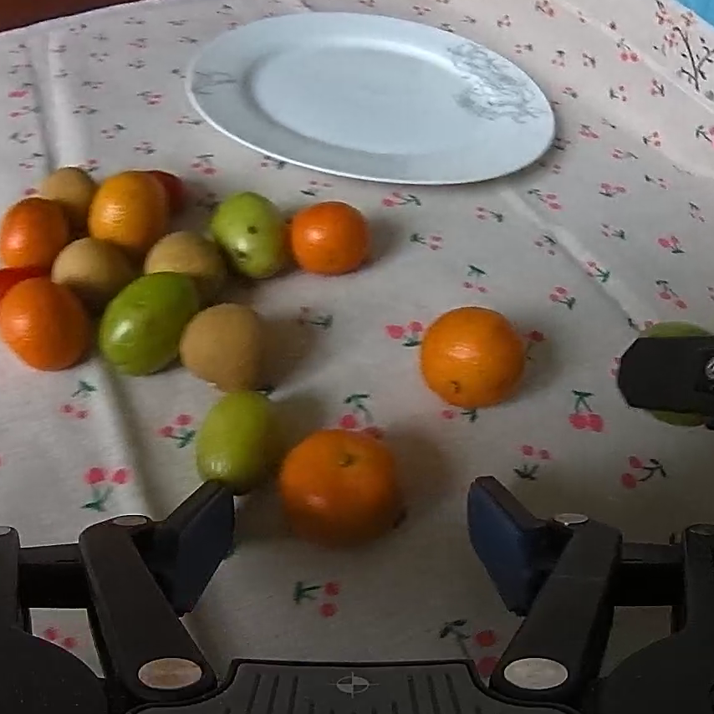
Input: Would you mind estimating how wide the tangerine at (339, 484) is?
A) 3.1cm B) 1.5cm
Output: A
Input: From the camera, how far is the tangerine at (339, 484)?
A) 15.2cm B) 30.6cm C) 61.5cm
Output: A
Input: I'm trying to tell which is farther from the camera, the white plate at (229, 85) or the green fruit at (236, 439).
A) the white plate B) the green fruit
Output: A
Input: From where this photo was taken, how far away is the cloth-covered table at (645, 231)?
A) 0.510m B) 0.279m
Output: B
